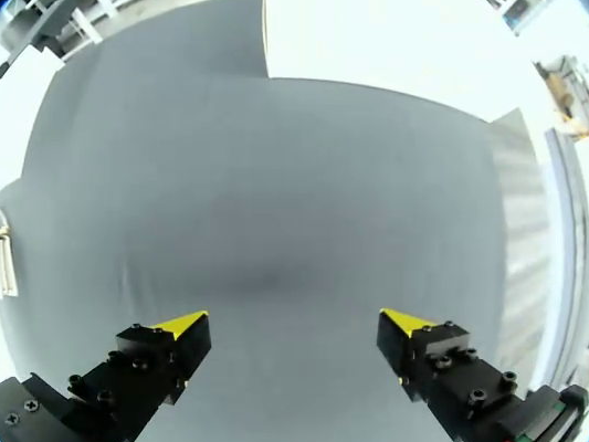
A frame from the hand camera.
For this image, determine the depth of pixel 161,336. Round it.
7cm or so.

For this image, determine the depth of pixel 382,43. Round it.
19cm or so.

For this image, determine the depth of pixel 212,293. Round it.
23cm or so.

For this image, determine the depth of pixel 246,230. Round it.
24cm or so.

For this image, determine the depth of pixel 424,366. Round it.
6cm or so.

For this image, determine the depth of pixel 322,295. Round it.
23cm or so.

